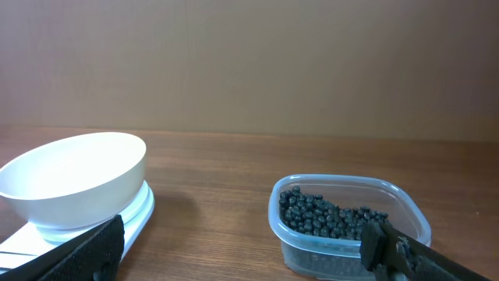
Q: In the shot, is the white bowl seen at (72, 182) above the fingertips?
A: Yes.
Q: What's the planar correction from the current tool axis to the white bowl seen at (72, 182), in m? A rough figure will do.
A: The alignment correction needed for the white bowl seen at (72, 182) in gripper coordinates is 0.26 m left and 0.14 m down.
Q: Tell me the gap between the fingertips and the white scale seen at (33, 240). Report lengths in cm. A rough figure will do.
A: Around 34 cm to the white scale seen at (33, 240).
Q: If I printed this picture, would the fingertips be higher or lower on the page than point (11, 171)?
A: In the picture, the fingertips appear lower than point (11, 171).
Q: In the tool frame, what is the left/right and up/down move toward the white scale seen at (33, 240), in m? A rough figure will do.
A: To center the white scale seen at (33, 240) on the tool axis, the gripper moves 0.26 m left and 0.17 m down.
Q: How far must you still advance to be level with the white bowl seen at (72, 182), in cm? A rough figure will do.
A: Something like 24 cm.
